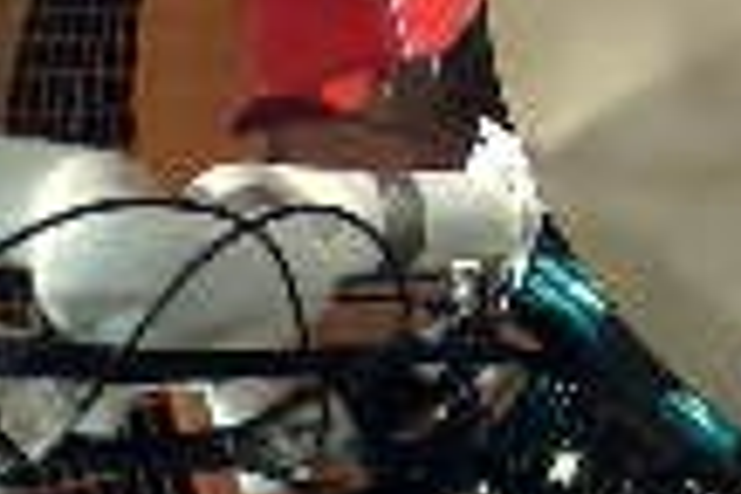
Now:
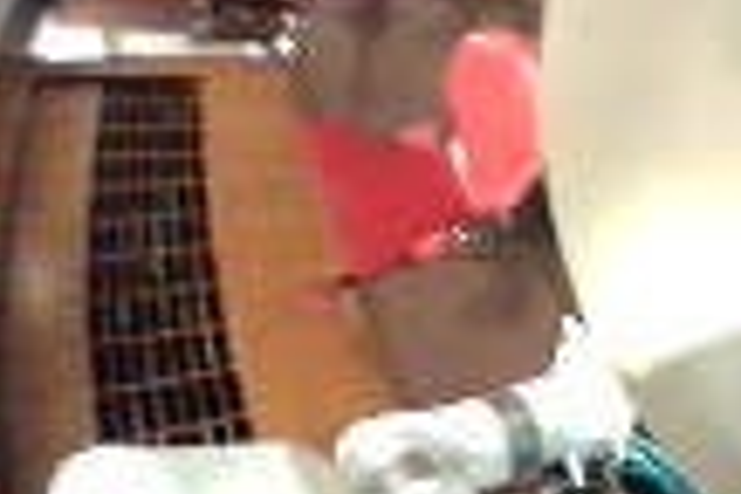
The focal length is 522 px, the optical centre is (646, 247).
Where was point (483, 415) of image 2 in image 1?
[363, 183]
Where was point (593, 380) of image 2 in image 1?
[500, 180]
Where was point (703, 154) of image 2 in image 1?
out of view
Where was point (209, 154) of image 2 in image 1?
[144, 12]
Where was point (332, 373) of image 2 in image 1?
hidden
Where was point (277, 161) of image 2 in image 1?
[212, 27]
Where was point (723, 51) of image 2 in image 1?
out of view
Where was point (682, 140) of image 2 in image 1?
out of view
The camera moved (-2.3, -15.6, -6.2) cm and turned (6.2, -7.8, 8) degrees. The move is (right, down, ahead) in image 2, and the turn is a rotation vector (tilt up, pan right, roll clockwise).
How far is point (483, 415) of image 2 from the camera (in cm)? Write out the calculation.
In image 1: (363, 183)
Lens distortion: too large to triangulate
Depth by eye: about 52.7 cm
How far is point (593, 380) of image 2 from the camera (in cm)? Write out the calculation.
In image 1: (500, 180)
Lens distortion: small
Corrected for the turn = (500, 180) rotated by (-6.2, 7.8, -8) degrees = (571, 253)
Shift in y = 253 - 380 = -127 px
Pixels from centre = 253 - 247 = 6 px
Depth = (focal length * move down - pixels from centre * move ahead) / shift = (522 * (-15.6) - 6 * (-6.2)) / (-127) = (-8143.2 - (-37.2)) / (-127) = -8106 / (-127) = 63.8 cm
